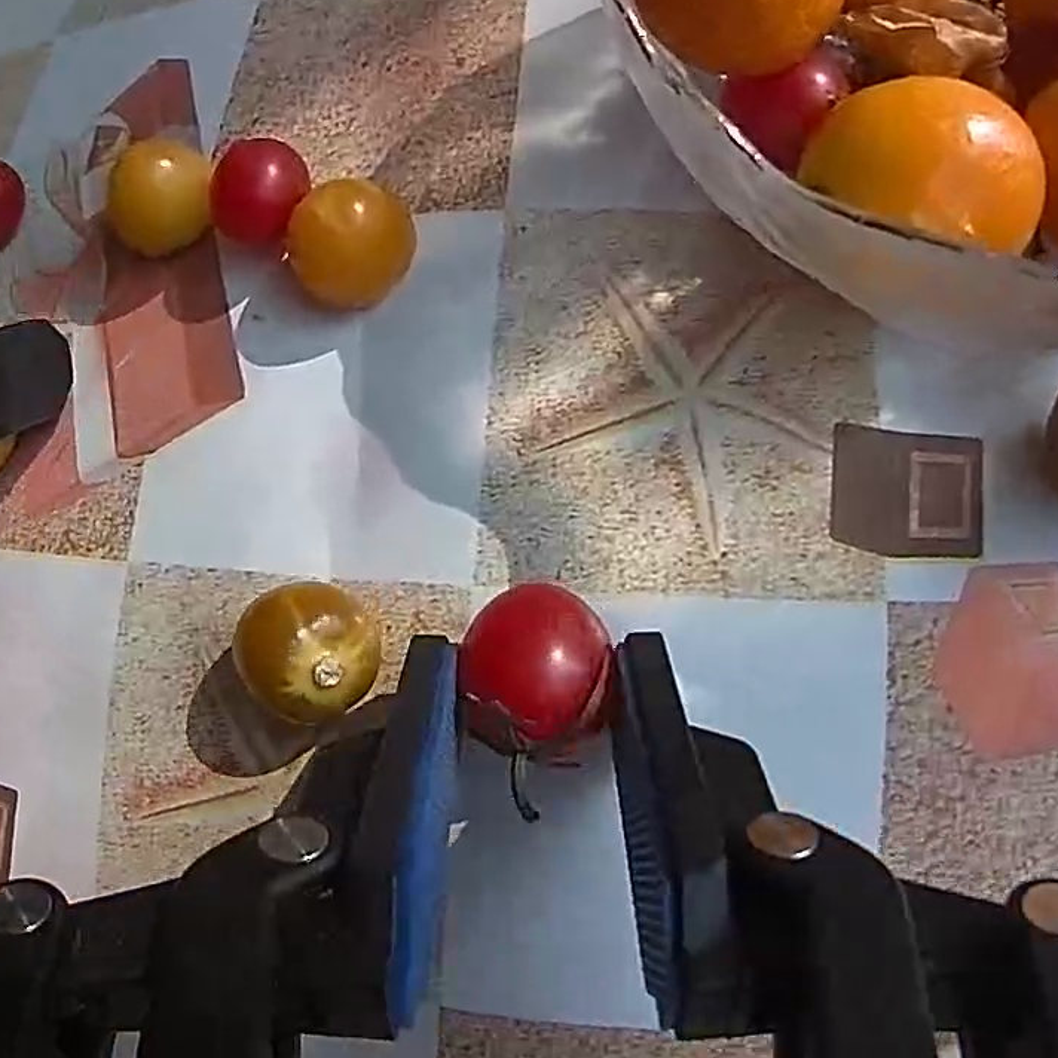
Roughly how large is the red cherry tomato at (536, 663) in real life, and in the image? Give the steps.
Physical size ≈ 2.1 cm
Endpoints: (536, 583), (536, 743)
Apparent size = 743 − 583 = 160 px
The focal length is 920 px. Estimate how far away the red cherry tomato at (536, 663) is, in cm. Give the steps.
Distance = focal length × physical size ÷ apparent size = 920 × 2.1 ÷ 160 = 12.1 cm
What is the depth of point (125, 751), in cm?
13.8
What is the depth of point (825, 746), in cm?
12.2
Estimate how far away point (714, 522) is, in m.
0.136
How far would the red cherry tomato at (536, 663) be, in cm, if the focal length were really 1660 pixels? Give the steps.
Distance = focal length × physical size ÷ apparent size = 1660 × 2.1 ÷ 160 = 21.8 cm
